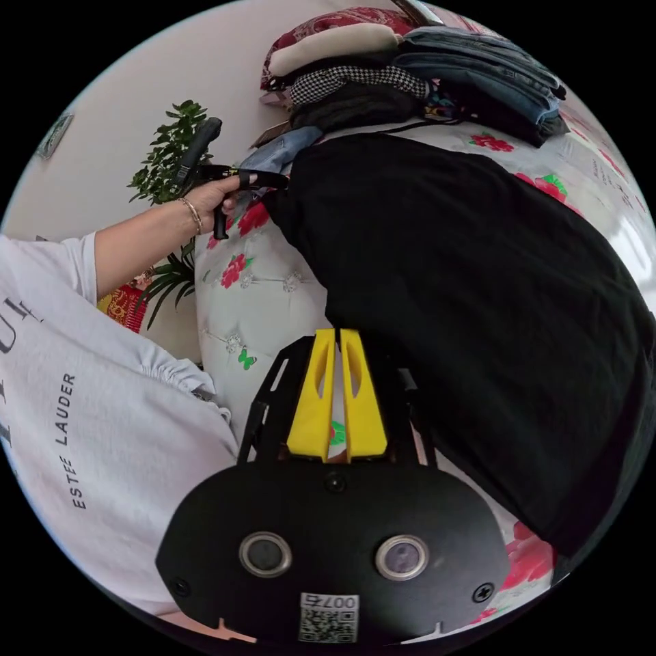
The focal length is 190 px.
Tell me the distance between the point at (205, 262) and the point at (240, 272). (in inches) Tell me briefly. The distance separating the point at (205, 262) and the point at (240, 272) is roughly 12.3in.
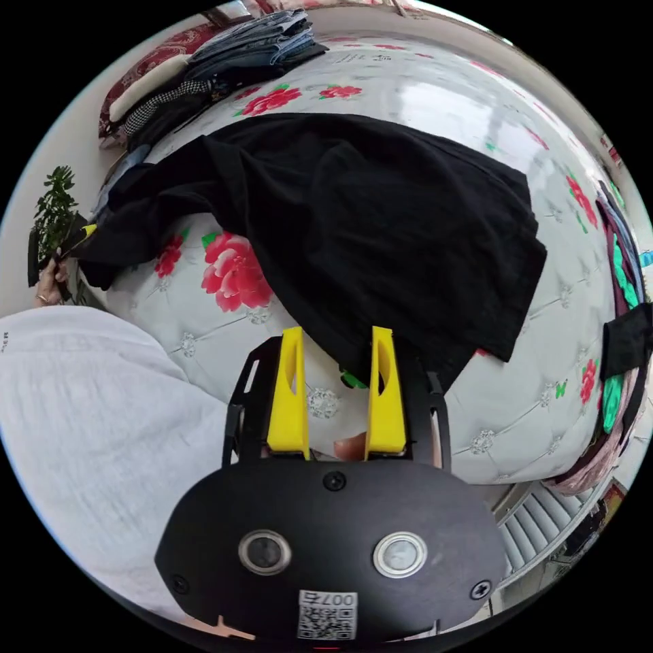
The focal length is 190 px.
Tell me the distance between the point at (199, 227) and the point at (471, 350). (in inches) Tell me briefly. The distance separating the point at (199, 227) and the point at (471, 350) is roughly 19.9in.
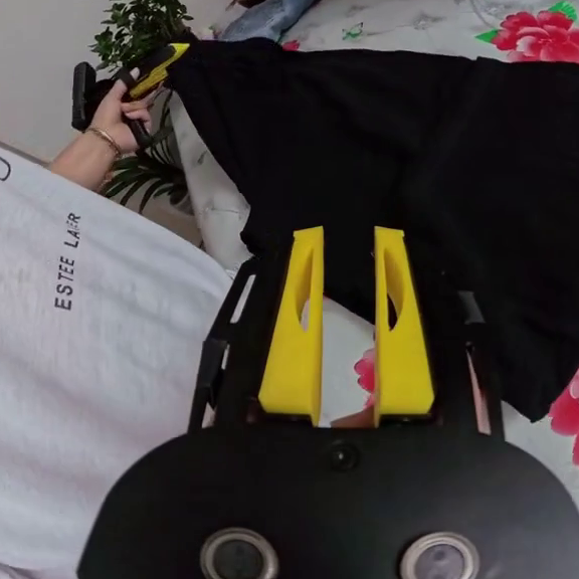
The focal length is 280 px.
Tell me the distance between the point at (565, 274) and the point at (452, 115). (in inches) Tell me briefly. The distance separating the point at (565, 274) and the point at (452, 115) is roughly 10.1in.
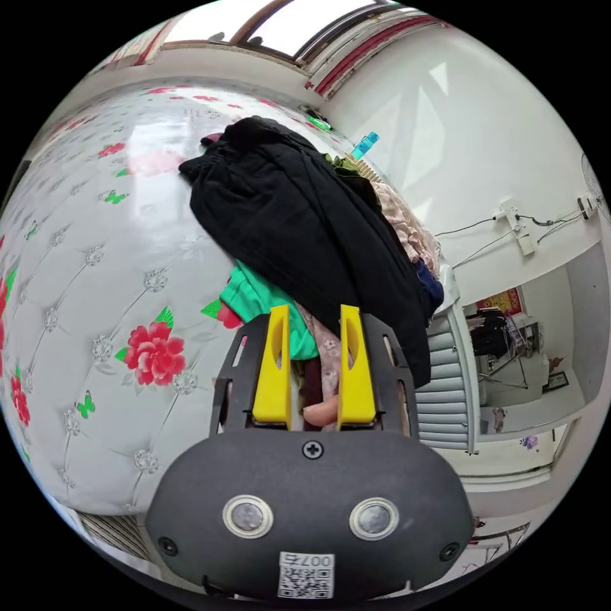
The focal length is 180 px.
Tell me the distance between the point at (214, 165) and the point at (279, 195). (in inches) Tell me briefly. The distance separating the point at (214, 165) and the point at (279, 195) is roughly 8.1in.
